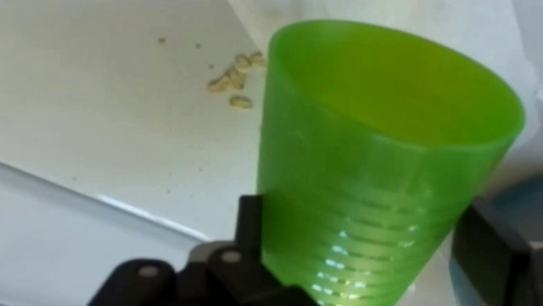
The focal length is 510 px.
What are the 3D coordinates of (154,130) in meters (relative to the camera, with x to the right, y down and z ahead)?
(-0.052, -0.010, 0.227)

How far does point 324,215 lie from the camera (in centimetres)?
13.5

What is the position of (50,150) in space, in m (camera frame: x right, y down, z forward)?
(-0.099, -0.001, 0.228)

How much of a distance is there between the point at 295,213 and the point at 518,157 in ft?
0.535

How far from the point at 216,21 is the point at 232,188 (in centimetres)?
8.3

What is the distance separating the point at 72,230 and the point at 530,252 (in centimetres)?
20.8

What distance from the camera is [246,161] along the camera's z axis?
0.787ft

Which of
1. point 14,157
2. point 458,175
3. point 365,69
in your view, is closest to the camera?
point 458,175

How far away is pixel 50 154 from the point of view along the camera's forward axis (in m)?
0.229

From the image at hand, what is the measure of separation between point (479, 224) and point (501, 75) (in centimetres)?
10.6

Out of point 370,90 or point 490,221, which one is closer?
point 490,221

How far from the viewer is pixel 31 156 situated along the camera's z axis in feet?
0.752

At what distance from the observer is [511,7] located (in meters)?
0.211

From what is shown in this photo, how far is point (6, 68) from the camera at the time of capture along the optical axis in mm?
204

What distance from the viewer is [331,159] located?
12.5 cm

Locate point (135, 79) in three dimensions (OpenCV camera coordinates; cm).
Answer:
(-5.6, -3.0, 21.2)

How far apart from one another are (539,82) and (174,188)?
0.175 m

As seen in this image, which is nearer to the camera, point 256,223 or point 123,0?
point 256,223

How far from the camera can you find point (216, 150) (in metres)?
0.235

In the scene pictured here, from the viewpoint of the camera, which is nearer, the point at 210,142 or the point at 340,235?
the point at 340,235

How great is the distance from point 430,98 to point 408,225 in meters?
0.055

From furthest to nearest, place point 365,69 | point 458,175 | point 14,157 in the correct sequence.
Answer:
point 14,157 → point 365,69 → point 458,175

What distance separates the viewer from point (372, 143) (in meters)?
0.117
